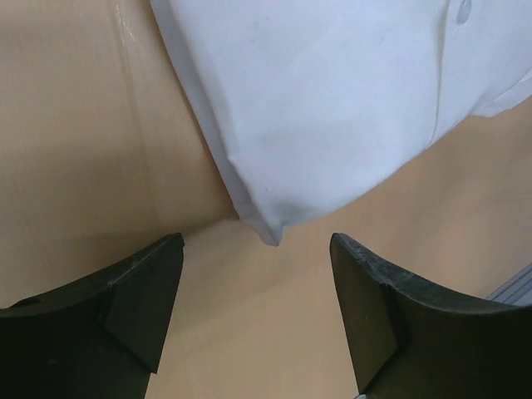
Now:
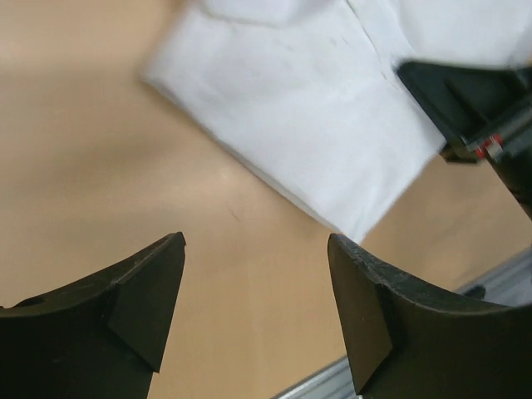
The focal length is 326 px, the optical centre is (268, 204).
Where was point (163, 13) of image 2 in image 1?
out of view
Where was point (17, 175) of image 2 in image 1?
out of view
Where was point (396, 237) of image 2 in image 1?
hidden
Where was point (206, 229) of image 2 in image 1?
hidden
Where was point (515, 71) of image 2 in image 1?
out of view
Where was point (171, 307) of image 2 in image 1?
on the gripper
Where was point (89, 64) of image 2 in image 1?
out of view
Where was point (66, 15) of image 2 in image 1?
out of view
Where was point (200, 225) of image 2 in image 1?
hidden
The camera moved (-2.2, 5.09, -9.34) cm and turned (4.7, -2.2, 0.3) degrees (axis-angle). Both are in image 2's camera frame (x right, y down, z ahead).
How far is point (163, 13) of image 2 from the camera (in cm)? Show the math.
Match in image 1: out of view, so can't triangulate
Estimated depth: about 18.5 cm
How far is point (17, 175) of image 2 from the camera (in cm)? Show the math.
Match in image 1: out of view, so can't triangulate
Estimated depth: about 17.1 cm
